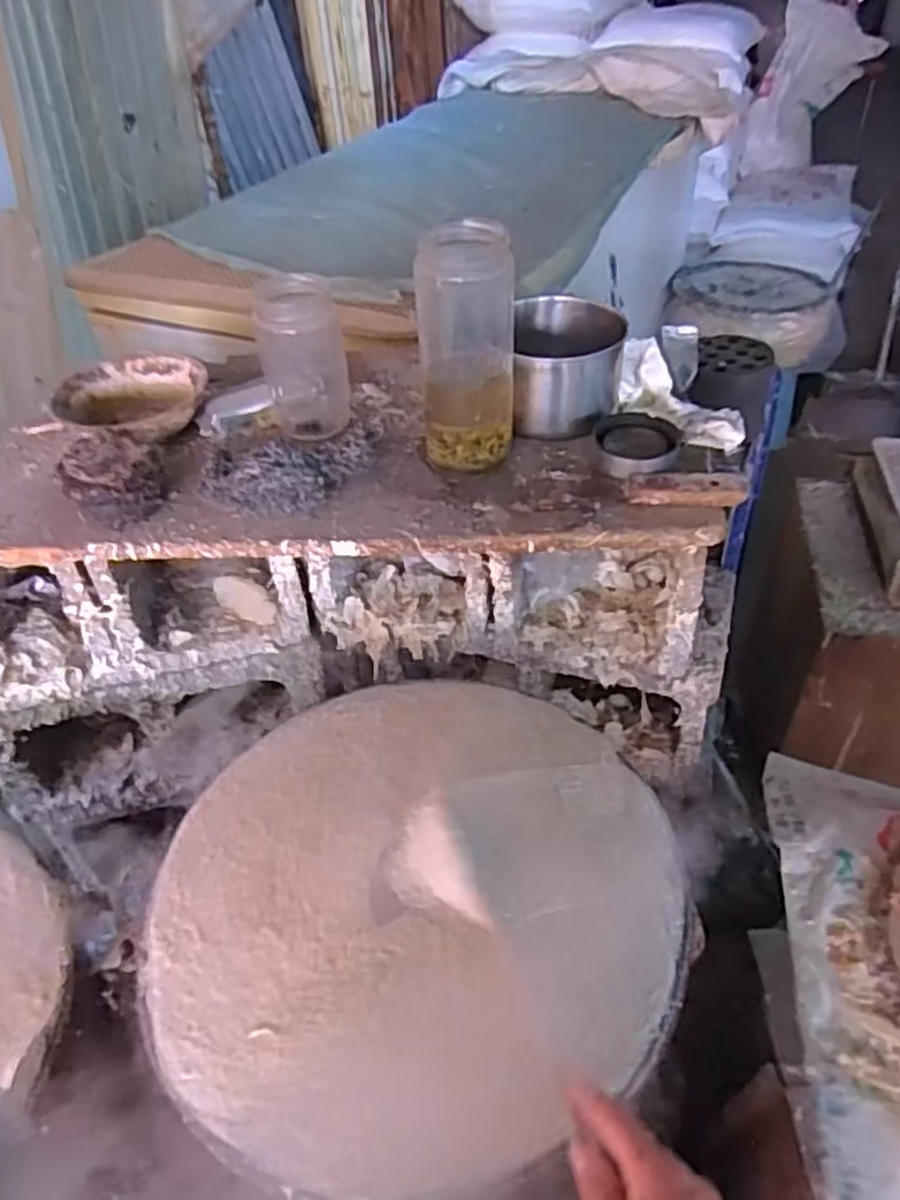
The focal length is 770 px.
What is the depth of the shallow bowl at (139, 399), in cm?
76.3
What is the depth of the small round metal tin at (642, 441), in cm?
68.1
